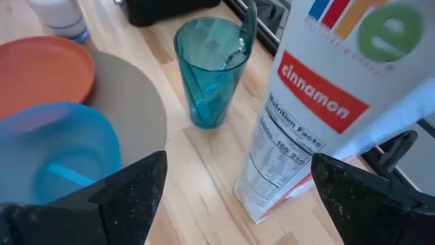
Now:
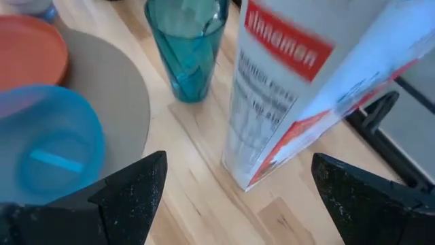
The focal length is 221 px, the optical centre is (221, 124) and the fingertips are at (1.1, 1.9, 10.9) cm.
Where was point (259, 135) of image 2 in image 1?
[281, 172]
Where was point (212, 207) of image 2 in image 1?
[221, 238]
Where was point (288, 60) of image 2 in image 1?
[320, 110]
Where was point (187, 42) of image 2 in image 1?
[210, 72]
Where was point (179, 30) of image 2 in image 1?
[202, 59]
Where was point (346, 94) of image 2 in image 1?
[373, 142]
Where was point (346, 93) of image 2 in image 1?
[373, 141]
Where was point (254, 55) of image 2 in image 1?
[284, 101]
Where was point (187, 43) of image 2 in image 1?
[210, 73]
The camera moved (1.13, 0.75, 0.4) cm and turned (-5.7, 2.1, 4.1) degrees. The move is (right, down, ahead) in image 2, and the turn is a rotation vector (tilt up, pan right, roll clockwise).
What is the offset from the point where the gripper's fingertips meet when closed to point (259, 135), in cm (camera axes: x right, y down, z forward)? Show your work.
Match in image 1: (281, 172)
Lens distortion: small
Without the rotation = (281, 172) rotated by (5.7, -2.1, -4.1) degrees = (274, 145)
Shift in x = 274 - 259 = 15 px
Pixels from centre = 274 - 221 = 53 px
Depth = (focal length · move right - pixels from centre · move ahead) / shift = (221 · 1.13 - 53 · 0.4) / 15 = (249.73 - 21.2) / 15 = 228.53 / 15 = 15.2 cm
Right of the camera = (x - centre x) · depth / focal length = (259 - 221) · 15.2 / 221 = 2.6 cm
Down from the camera = (y - centre y) · depth / focal length = (135 - 124) · 15.2 / 221 = 0.8 cm
Offset = (right, down, depth) - fingertips = (2.6, 0.8, 15.2) - (1.1, 1.9, 10.9) = (1.5, -1.1, 4.3) cm
Between the fingers? no
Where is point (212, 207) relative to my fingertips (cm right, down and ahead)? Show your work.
Match in image 1: (221, 238)
Lens distortion: small
Without the rotation = (221, 238) rotated by (5.7, -2.1, -4.1) degrees = (220, 211)
Shift in x = 220 - 212 = 8 px, too small to triangulate
Depth ≈ 30.6 cm
Right of the camera = (x - centre x) · depth / focal length = (212 - 221) · 30.6 / 221 = -1.2 cm
Down from the camera = (y - centre y) · depth / focal length = (207 - 124) · 30.6 / 221 = 11.5 cm
Offset = (right, down, depth) - fingertips = (-1.2, 11.5, 30.6) - (1.1, 1.9, 10.9) = (-2.3, 9.6, 19.7) cm
Between the fingers? no
